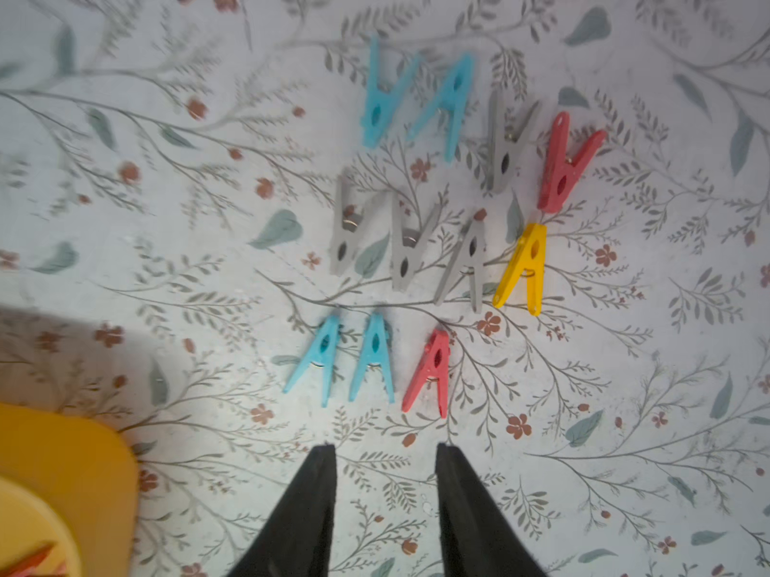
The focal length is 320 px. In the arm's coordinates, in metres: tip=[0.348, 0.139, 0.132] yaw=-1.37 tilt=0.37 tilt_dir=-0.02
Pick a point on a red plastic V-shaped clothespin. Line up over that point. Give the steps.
Red plastic V-shaped clothespin: at (563, 169)
Spot straight below the gripper: (372, 348)
Gap right in the picture: about 0.118 m
Gap up in the picture: about 0.105 m
Picture right, in the arm's axes = (cos(yaw), sin(yaw)) = (cos(-1.37), sin(-1.37)) = (0.199, -0.980)
Picture up, in the arm's axes = (-sin(yaw), cos(yaw)) = (0.980, 0.199)
Move = gap right * picture right + gap up * picture up = 0.118 * (0.199, -0.980) + 0.105 * (0.980, 0.199) = (0.126, -0.095) m
New position = tip + move = (0.348, 0.139) + (0.126, -0.095) = (0.474, 0.044) m
Length of the move = sqrt(0.126^2 + (-0.095)^2) = 0.158 m
Lined up to begin with (within 0.02 m)? 0.158 >= 0.02, so no
